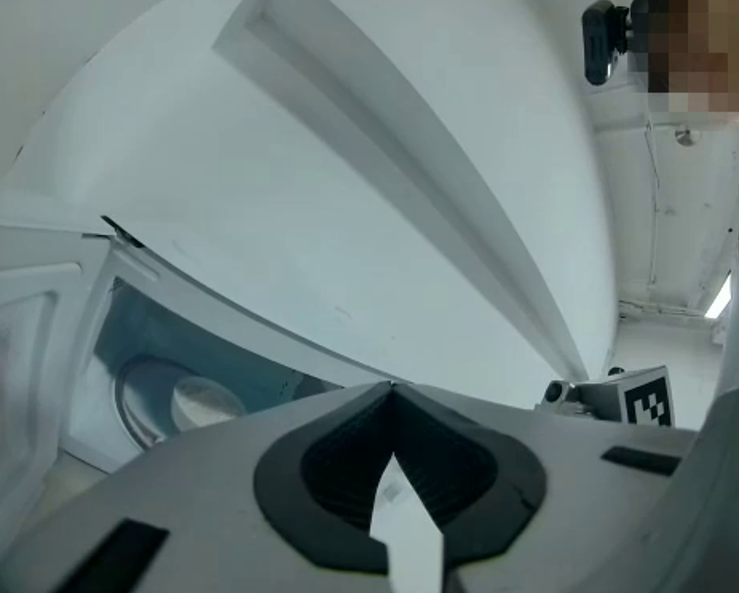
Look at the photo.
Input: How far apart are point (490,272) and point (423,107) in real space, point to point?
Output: 63.9 cm.
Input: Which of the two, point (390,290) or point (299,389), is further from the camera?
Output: Point (390,290).
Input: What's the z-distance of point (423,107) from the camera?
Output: 38.6 cm.
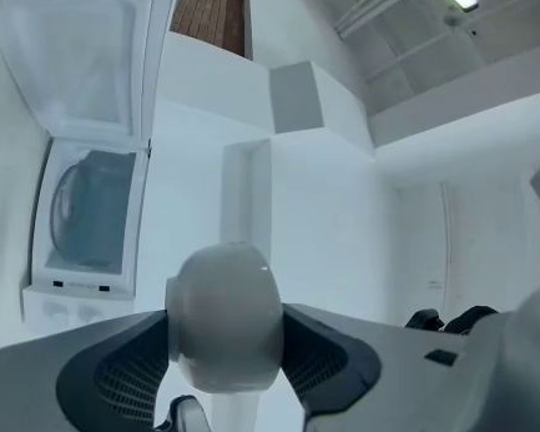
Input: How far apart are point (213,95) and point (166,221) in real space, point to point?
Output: 49.6 cm.
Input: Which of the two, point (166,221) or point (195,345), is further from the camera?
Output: Point (166,221).
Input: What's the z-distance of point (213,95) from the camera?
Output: 58.5 cm.
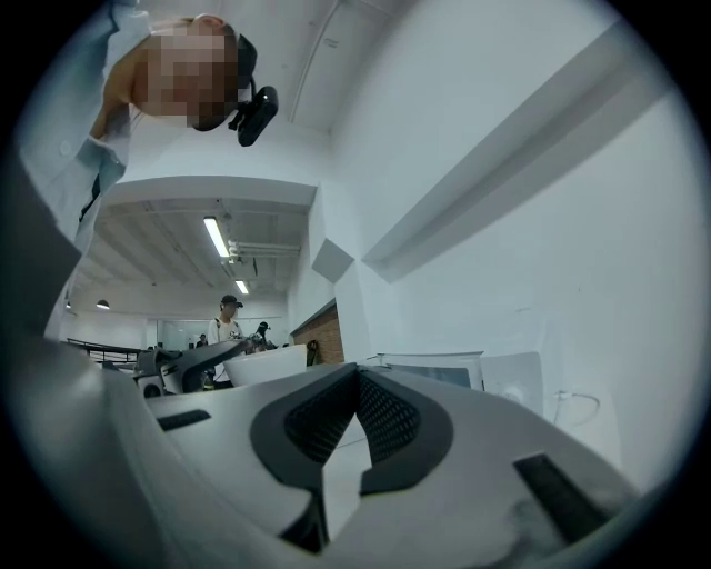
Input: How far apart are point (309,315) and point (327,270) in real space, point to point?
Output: 131.5 cm.
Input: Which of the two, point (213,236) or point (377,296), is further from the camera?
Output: Point (213,236).
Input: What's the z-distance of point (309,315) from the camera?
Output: 222.3 cm.
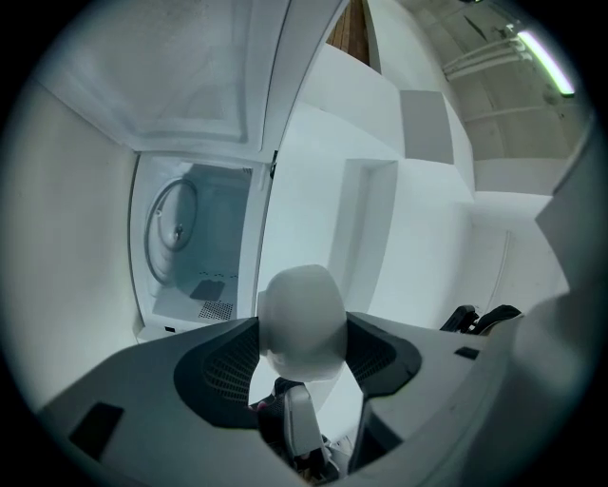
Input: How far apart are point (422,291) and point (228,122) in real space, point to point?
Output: 108.5 cm.
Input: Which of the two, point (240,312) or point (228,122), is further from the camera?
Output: Point (240,312).
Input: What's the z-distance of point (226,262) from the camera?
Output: 43.9 cm.
